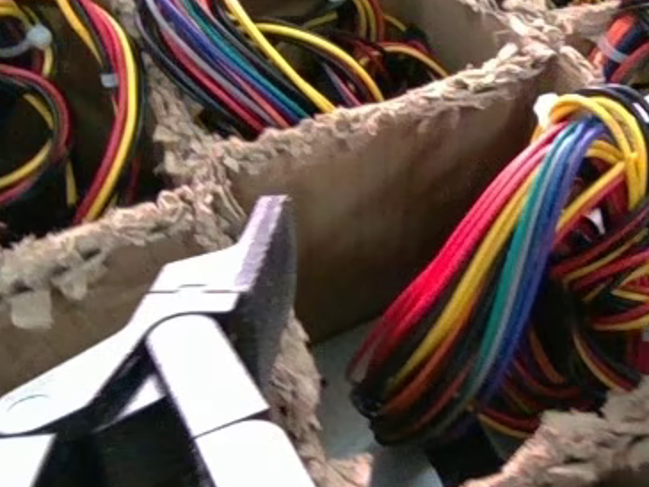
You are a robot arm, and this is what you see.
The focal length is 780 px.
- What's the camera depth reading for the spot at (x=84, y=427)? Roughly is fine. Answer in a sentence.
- I'd say 10 cm.
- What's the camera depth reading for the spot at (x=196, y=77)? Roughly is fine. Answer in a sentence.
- I'd say 18 cm.
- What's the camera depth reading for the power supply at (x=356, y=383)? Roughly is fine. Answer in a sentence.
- I'd say 18 cm.
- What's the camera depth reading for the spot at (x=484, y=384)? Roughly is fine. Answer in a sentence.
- I'd say 16 cm.
